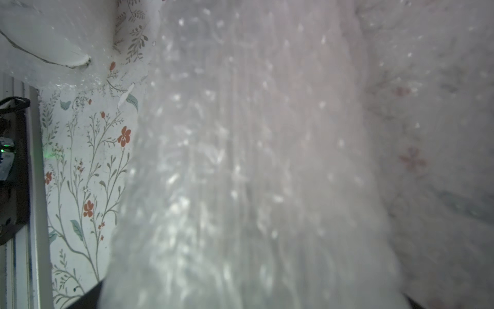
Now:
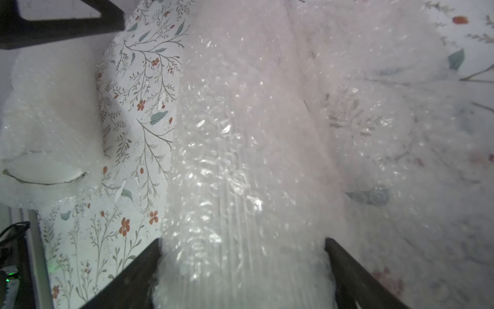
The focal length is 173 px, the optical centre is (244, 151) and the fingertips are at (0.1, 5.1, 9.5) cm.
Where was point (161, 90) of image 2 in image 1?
out of view
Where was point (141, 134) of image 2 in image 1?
[160, 33]
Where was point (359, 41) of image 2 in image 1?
out of view
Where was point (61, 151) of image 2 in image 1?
[56, 13]
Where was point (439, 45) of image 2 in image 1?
out of view
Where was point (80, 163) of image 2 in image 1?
[81, 41]
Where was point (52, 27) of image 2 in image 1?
out of view
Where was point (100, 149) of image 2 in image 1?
[110, 37]
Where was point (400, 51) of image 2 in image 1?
out of view
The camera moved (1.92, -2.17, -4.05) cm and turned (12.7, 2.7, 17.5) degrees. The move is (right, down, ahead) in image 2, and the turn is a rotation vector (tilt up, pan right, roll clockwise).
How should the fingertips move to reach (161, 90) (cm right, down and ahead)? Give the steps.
Same point in image 1: out of view, so can't triangulate
Estimated depth ≈ 26.4 cm
Right of the camera ≈ -12.8 cm
Down from the camera ≈ -8.7 cm
Offset = (right, down, depth) − fingertips = (-12.8, -8.7, 26.4) − (0.1, 5.1, 9.5) = (-12.9, -13.8, 16.9) cm
Would closing now pinch that exact spot? no
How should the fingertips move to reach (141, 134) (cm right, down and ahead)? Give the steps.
Same point in image 1: (160, 33)
Lens distortion: small, but non-square pixels can throw off triangulation
Estimated depth ≈ 25.0 cm
Right of the camera ≈ -15.0 cm
Down from the camera ≈ -2.3 cm
Offset = (right, down, depth) − fingertips = (-15.0, -2.3, 25.0) − (0.1, 5.1, 9.5) = (-15.1, -7.4, 15.5) cm
Would closing now pinch that exact spot? no
